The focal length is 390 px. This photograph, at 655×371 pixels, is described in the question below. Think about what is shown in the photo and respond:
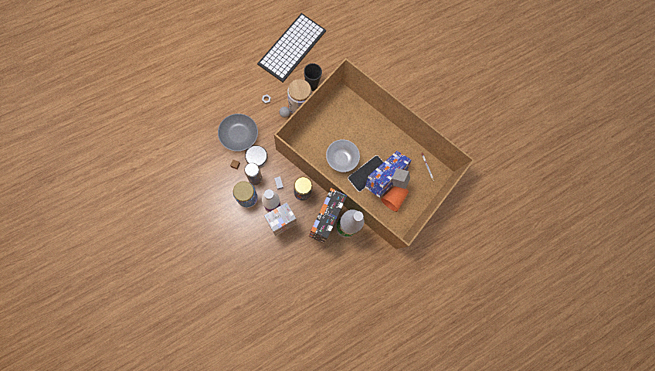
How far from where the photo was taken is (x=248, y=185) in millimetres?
1357

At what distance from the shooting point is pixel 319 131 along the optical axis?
1558 mm

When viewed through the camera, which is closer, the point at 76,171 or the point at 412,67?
the point at 76,171

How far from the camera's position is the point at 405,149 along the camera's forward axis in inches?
61.89

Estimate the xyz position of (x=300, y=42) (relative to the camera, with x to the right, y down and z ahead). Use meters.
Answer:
(-0.110, -0.592, 1.621)

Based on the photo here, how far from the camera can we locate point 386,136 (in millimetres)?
1577

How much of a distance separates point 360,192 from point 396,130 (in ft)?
0.984

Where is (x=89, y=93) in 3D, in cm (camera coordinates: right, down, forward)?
(-91.8, -35.4, 151.5)

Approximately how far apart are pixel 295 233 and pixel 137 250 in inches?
22.25

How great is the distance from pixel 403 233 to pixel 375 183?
9.60 inches

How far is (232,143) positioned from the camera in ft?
4.969

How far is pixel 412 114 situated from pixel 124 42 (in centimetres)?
117.3

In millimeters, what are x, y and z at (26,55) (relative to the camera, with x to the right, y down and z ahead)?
(-1172, -507, 1528)

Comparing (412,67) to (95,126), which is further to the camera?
(412,67)

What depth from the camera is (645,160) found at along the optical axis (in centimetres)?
165.6

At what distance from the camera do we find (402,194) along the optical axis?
57.52 inches

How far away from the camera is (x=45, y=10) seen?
1575 mm

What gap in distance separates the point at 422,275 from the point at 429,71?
2.773 feet

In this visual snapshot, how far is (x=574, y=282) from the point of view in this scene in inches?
59.62

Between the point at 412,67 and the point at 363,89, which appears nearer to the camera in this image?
the point at 363,89

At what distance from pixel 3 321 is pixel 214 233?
74.0 cm
